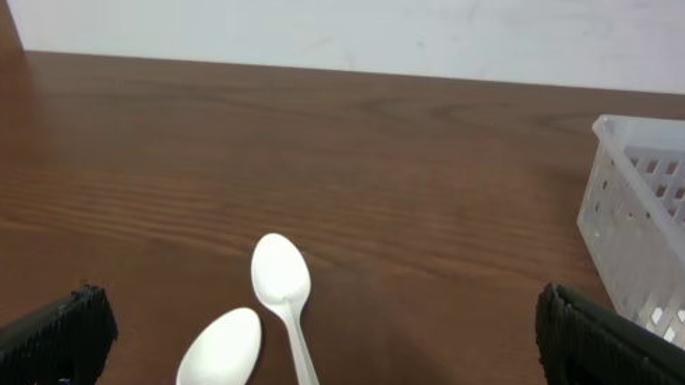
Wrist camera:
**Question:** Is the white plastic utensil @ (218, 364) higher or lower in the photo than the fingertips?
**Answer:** lower

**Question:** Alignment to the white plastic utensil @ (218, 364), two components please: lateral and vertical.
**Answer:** left by 5.5 centimeters / down by 14.6 centimeters

